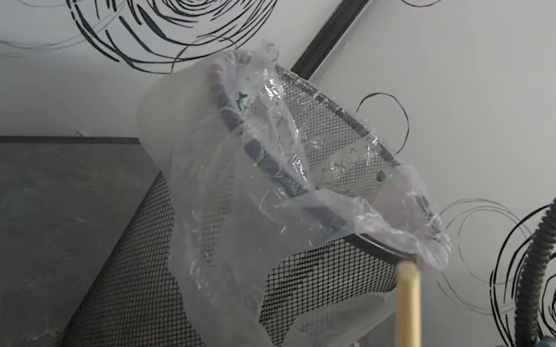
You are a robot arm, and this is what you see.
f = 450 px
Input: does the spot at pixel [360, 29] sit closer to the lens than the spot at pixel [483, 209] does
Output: no
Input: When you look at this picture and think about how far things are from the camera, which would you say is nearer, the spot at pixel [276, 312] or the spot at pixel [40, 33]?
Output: the spot at pixel [276, 312]
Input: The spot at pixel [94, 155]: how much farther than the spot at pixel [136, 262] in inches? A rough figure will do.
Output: roughly 12 inches
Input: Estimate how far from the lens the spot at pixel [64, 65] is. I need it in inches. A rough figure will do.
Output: roughly 24 inches
